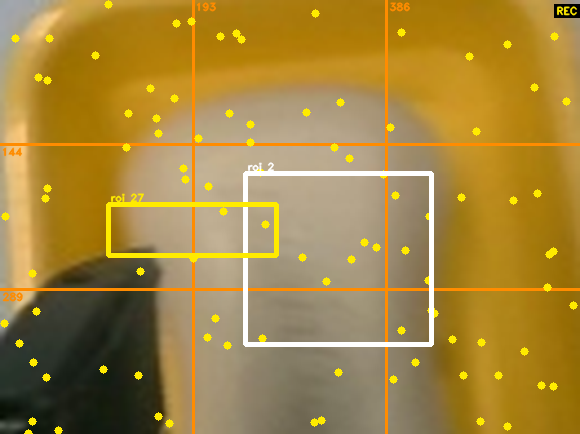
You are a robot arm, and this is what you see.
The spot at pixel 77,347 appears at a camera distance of 3.2 in.
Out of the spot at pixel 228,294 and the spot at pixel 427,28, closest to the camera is the spot at pixel 228,294.
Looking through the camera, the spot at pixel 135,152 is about 6.1 in away.
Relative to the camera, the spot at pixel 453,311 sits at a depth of 6.6 in.
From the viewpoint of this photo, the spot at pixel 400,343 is 5.4 in away.
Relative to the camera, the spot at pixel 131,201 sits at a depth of 6.1 in.
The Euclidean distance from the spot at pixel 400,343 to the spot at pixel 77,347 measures 2.6 in.
